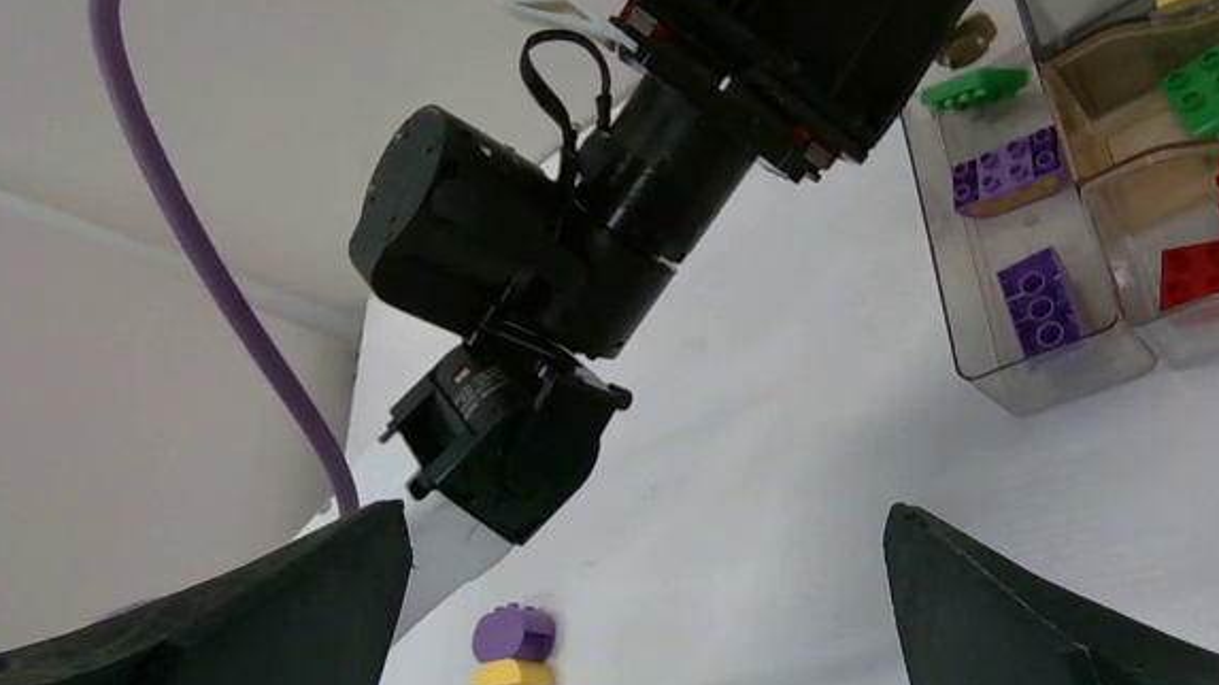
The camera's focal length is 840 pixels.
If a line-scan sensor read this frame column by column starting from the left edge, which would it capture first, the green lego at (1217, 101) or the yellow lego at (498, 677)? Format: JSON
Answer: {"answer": "the yellow lego"}
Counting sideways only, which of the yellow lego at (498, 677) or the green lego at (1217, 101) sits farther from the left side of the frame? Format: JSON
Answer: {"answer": "the green lego"}
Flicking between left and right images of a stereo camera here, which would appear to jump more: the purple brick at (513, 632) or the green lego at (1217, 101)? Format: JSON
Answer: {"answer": "the green lego"}
